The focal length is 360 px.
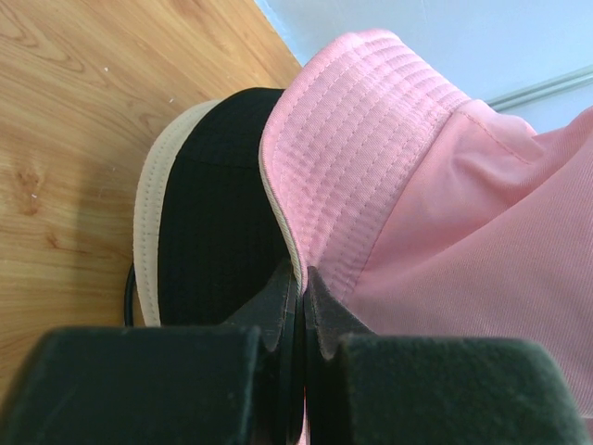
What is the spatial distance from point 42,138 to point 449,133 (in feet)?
0.76

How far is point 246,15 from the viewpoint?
1.703ft

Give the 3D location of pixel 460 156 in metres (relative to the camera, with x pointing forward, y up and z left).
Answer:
(0.188, 0.036, -0.083)

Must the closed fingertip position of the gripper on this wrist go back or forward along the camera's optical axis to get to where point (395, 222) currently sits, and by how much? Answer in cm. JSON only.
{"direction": "forward", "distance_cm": 2.5}

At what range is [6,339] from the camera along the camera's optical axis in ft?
0.56

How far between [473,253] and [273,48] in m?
0.54

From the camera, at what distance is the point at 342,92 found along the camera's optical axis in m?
0.16

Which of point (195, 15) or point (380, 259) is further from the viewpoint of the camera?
point (195, 15)

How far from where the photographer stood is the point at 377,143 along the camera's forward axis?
0.555 ft

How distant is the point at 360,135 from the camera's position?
0.16 metres

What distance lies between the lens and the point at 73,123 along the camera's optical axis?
23.0 centimetres

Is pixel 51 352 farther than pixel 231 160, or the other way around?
pixel 231 160

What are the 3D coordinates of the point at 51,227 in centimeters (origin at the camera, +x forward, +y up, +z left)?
(20.2, -0.1, 14.1)

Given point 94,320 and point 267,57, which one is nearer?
point 94,320

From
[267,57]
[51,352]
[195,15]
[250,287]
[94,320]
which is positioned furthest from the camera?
[267,57]

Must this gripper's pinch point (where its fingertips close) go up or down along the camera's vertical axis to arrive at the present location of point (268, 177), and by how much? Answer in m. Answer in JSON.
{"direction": "up", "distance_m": 0.035}

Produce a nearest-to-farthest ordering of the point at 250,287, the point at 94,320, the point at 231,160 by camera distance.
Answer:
the point at 250,287, the point at 231,160, the point at 94,320

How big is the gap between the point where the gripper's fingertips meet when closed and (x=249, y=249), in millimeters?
23

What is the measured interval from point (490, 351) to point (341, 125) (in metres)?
0.14

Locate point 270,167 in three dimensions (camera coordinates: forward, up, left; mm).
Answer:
(128, 21, 11)

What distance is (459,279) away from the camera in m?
0.15

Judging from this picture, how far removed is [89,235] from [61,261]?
0.03 m

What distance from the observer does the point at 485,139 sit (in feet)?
0.63

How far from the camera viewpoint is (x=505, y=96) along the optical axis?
0.89 meters

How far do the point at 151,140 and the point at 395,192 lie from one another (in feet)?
0.68

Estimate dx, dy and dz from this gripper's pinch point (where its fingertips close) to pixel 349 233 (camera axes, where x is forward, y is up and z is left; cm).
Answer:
(1.6, 1.5, -2.2)

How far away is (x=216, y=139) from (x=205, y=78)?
24.5cm
